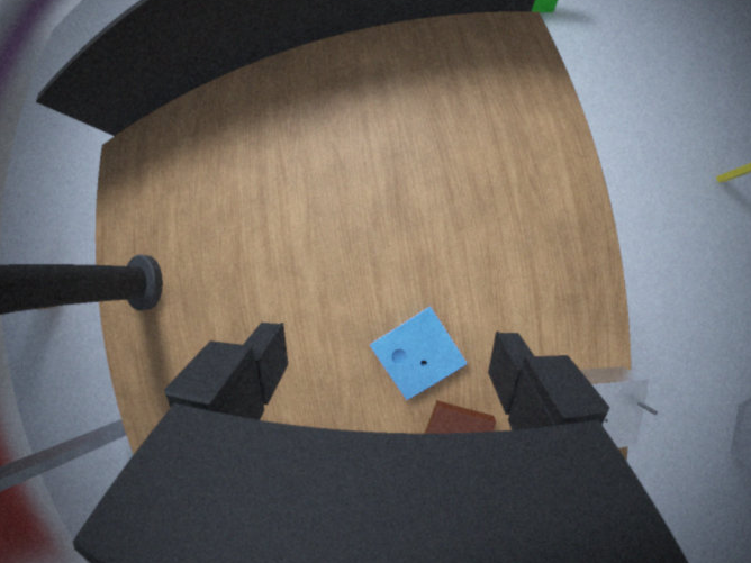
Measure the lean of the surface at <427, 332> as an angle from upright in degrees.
roughly 90 deg
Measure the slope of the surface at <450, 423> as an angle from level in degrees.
roughly 0 deg
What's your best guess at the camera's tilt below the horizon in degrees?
roughly 80 deg
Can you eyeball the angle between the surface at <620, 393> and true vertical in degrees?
roughly 90 deg
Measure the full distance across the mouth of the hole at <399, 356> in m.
roughly 0.02 m
